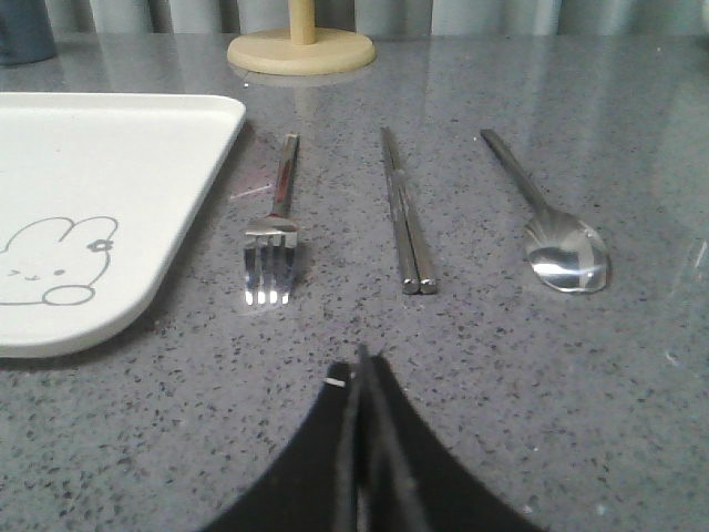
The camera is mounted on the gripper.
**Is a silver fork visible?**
yes

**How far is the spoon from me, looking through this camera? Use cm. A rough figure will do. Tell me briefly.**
Roughly 27 centimetres.

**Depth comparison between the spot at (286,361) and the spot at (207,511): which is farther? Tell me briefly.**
the spot at (286,361)

